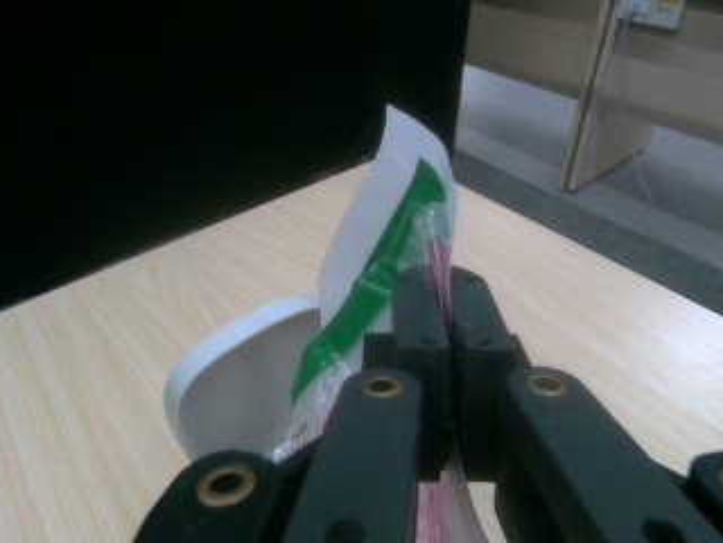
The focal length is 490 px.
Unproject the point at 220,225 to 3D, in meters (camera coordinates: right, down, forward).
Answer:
(-0.156, -0.052, 0.557)

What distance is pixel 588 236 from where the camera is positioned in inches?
64.08

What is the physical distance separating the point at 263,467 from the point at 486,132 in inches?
94.72

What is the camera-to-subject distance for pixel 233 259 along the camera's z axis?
0.506 m

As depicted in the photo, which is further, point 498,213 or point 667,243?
point 667,243

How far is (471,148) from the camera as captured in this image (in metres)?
2.164

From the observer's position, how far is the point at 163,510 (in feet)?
0.176

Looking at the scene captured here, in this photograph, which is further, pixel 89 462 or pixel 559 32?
pixel 559 32

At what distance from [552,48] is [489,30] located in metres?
0.293

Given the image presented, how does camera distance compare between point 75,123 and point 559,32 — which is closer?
point 75,123

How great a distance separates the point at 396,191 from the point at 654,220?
1.858 metres

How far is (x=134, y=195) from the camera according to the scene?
0.846 meters

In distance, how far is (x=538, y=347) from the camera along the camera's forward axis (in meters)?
0.396

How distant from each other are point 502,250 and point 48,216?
0.678 meters

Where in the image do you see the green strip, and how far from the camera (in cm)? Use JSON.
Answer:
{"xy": [385, 243], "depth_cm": 13.7}

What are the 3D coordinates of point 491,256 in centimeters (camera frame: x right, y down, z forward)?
(13.2, -1.5, 49.1)

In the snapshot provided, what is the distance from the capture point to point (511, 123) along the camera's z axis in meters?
2.343

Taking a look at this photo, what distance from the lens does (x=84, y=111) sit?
2.445 feet
